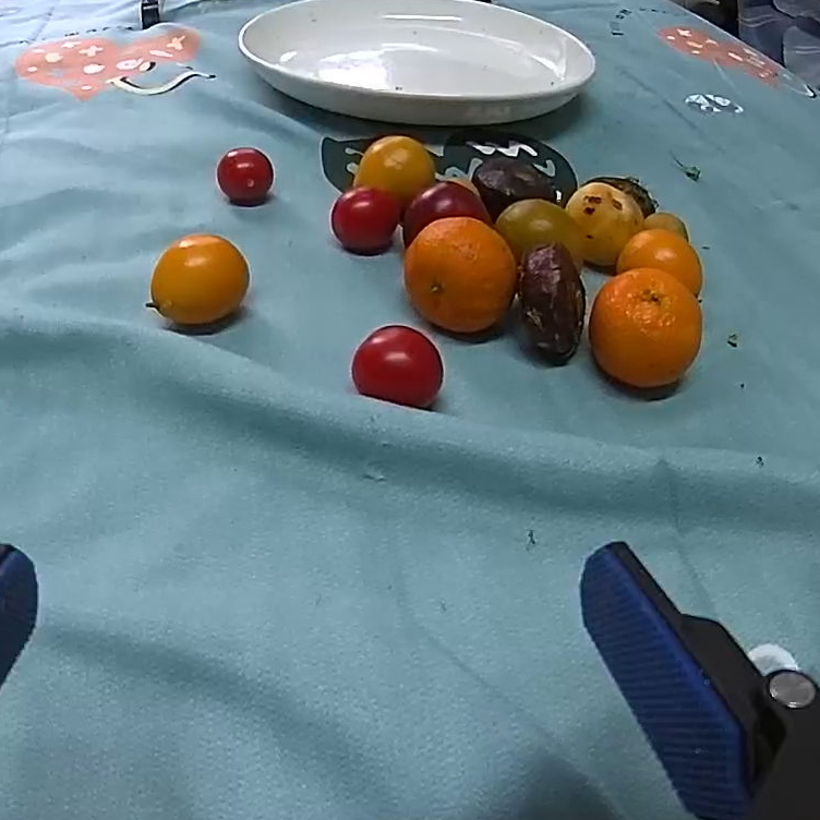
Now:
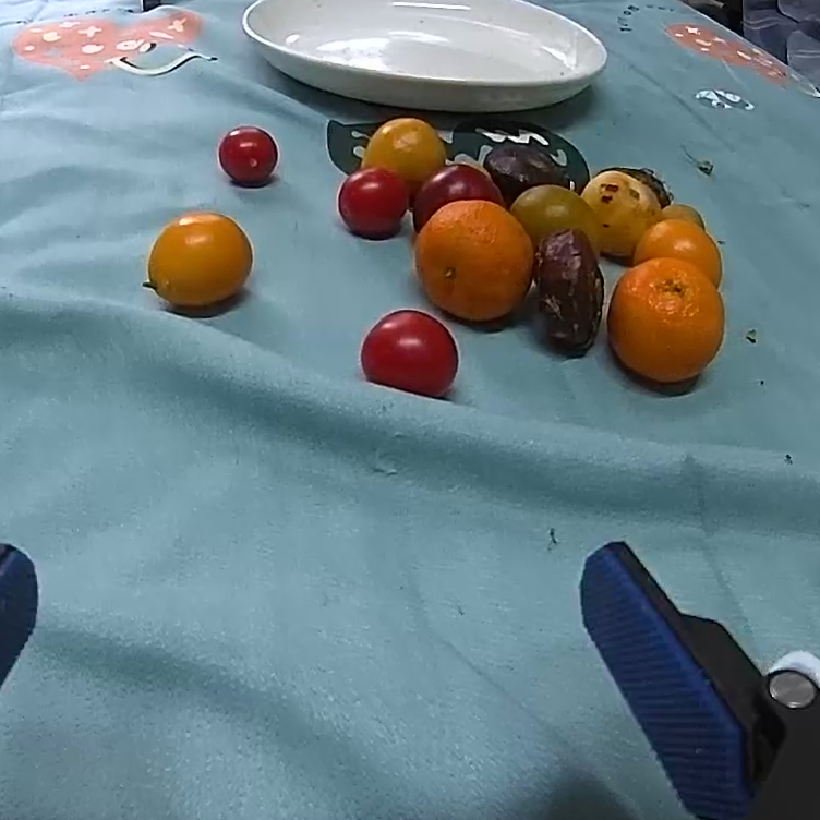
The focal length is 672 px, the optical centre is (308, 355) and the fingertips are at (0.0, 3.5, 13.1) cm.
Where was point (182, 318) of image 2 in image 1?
[183, 337]
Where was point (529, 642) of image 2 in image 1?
[509, 638]
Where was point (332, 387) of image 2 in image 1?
[323, 400]
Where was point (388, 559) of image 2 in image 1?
[377, 561]
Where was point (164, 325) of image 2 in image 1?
[166, 343]
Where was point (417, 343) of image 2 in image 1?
[404, 357]
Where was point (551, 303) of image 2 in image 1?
[532, 315]
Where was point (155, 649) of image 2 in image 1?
[159, 646]
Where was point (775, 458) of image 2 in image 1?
[748, 460]
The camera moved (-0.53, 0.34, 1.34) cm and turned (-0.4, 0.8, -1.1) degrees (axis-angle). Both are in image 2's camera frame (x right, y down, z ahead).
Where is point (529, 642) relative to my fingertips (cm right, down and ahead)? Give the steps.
Match in image 1: (509, 638)
Lens distortion: too large to triangulate
Estimated depth ≈ 14.8 cm
Right of the camera ≈ 5.4 cm
Down from the camera ≈ 7.1 cm
From the fingertips = (right, down, depth) - fingertips = (5.4, 7.1, 14.8) - (0.0, 3.5, 13.1) = (5.4, 3.6, 1.7) cm
Between the fingers? no
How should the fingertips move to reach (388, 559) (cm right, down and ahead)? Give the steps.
Match in image 1: (377, 561)
Lens distortion: small
Corrected for the turn = (377, 561) rotated by (0.4, -0.8, 1.1) degrees = (363, 557)
Shift in x = 363 - 388 = -25 px
Pixels from centre = 363 - 308 = 55 px
Depth = (focal length · move right - pixels from centre · move ahead) / shift = (672 · (-0.53) - 55 · 1.34) / (-25) = (-356.16 - 73.7) / (-25) = -429.86 / (-25) = 17.2 cm
Right of the camera ≈ 2.1 cm
Down from the camera ≈ 5.4 cm
From the fingertips = (right, down, depth) - fingertips = (2.1, 5.4, 17.2) - (0.0, 3.5, 13.1) = (2.1, 1.9, 4.1) cm
Between the fingers? no
